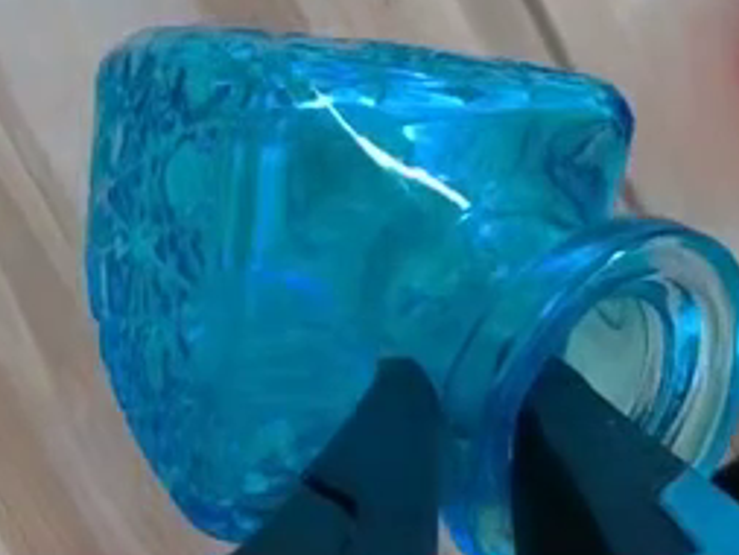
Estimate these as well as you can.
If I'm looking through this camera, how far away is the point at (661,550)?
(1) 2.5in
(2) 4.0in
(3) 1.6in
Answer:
1
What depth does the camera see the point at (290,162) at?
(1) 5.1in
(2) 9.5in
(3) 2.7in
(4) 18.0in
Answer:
1
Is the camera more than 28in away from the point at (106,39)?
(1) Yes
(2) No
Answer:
2
